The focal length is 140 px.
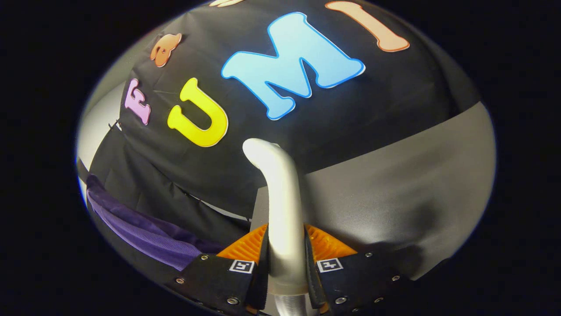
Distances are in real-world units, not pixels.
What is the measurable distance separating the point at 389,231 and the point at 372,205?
1.77 inches

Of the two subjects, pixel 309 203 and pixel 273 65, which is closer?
pixel 309 203

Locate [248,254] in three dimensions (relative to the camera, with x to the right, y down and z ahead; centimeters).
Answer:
(-2.6, 7.5, 8.2)

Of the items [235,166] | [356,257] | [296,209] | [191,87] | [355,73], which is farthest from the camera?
[235,166]

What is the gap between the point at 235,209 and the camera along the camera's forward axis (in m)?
0.858

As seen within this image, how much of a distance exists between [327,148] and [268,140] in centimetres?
22.4

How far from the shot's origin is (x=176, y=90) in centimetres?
38.2

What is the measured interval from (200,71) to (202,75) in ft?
0.072

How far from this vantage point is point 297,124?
463 mm

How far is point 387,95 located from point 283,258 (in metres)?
0.503

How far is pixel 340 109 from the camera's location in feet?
1.280

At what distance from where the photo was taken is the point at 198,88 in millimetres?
383

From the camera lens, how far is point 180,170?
27.19 inches

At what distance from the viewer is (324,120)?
0.432 meters

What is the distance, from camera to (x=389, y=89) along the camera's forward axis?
0.289 meters

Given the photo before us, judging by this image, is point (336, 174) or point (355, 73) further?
point (355, 73)

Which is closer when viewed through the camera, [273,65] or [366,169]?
[366,169]

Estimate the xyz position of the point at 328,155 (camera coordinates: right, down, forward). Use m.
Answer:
(0.167, -0.037, 0.537)

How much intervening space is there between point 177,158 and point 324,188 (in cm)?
79.1

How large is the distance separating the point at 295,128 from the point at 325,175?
11.97 inches

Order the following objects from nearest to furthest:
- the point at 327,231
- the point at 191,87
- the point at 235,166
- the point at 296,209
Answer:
the point at 296,209 < the point at 327,231 < the point at 191,87 < the point at 235,166

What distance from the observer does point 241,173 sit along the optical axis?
667 millimetres

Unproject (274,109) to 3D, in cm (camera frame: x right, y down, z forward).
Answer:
(-3.4, -19.9, 43.1)
